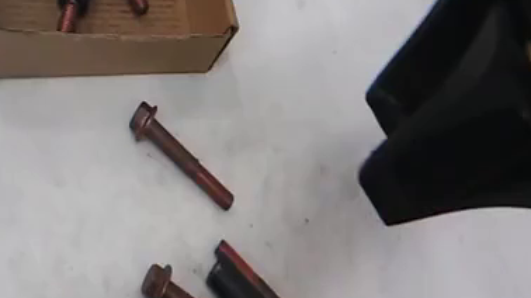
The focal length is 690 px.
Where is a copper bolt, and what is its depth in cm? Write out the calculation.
Position in the image: (145, 127)
Edges: (137, 112), (216, 203)
Apparent span = sqrt((216 - 137)^2 + (203 - 112)^2) = 121 px
Physical span: about 5.8 cm
Distance = focal length * physical span / apparent span = 690 * 5.8 / 121 = 33.1 cm
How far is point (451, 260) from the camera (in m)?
0.416
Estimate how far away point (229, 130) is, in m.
0.373
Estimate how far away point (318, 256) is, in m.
0.366
